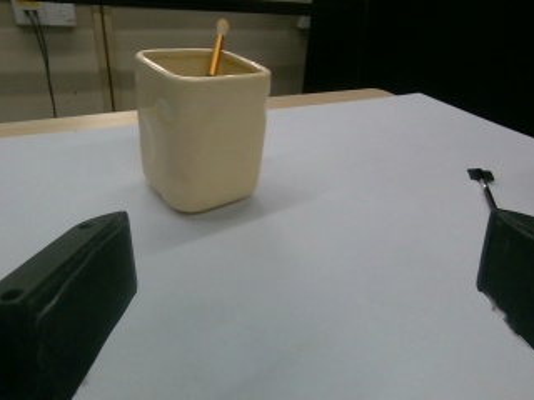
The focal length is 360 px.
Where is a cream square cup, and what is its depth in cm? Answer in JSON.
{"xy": [202, 127], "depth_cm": 24.7}
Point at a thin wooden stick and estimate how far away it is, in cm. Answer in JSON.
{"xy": [216, 60], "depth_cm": 30.1}
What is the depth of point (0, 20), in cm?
108.9
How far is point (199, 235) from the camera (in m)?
0.272
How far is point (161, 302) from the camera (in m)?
0.217
